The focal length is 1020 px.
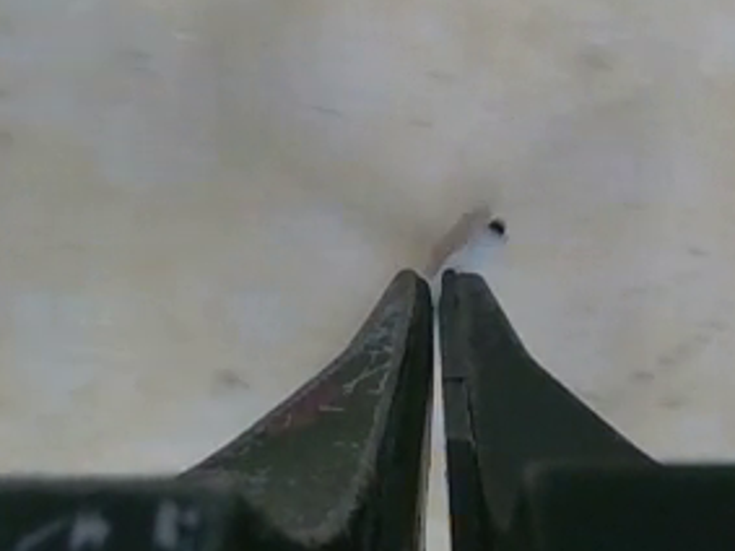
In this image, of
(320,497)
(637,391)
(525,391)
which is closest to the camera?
(320,497)

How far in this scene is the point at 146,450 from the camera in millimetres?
167

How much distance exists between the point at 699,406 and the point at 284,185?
0.080m

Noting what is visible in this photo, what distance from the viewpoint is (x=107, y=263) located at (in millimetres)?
156

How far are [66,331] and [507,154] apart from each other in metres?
0.072

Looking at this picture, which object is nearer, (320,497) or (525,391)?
(320,497)

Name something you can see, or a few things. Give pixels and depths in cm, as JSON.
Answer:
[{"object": "thin white pen", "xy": [468, 235], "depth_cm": 15.8}]

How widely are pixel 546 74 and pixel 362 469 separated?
8.5 centimetres

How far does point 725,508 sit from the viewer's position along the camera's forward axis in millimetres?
34

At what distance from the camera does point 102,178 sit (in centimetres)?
15.1

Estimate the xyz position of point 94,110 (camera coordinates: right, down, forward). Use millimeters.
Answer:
(-39, -24, 147)

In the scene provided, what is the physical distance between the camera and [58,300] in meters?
0.157

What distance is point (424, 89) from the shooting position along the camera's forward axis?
5.89 inches

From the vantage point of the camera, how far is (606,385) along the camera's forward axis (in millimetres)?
170

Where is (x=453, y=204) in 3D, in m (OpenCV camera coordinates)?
(0.013, -0.011, 0.156)

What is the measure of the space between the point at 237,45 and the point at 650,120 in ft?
0.209

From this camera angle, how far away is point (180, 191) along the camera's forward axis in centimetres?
15.3

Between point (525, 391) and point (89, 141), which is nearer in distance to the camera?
point (525, 391)
